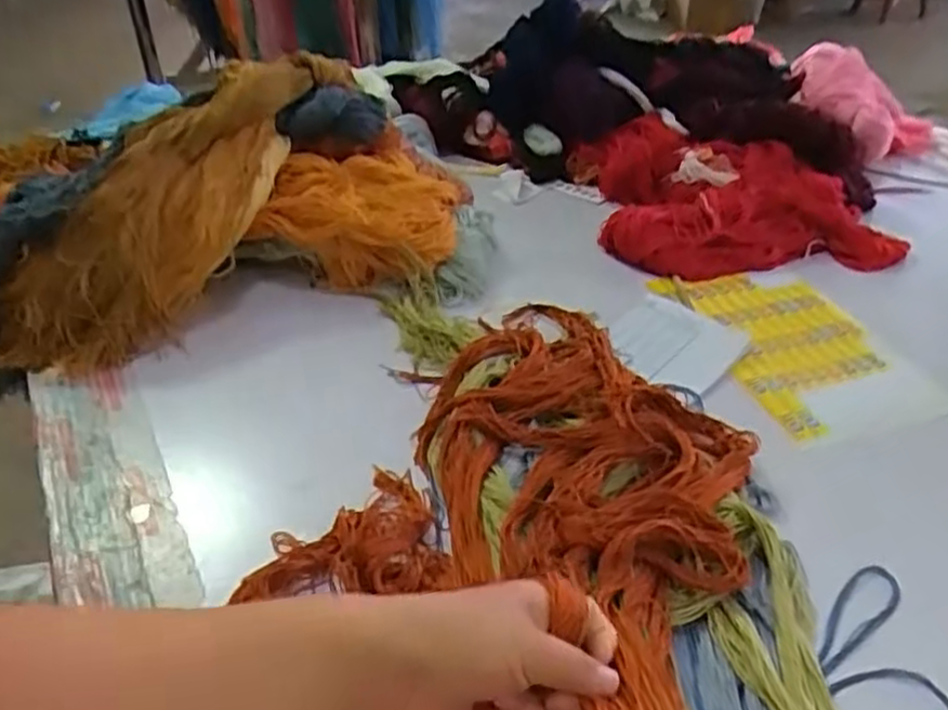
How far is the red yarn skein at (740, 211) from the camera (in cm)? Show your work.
Opposite edges: (568, 173), (911, 247)
Physical size ~ 41.1 cm
Size in the image = sqrt((911 - 568)**2 + (247 - 173)**2) = 351 px
Focal length ~ 780 px
Depth = focal length * physical size / size in the image = 780 * 41.1 / 351 = 91.3 cm
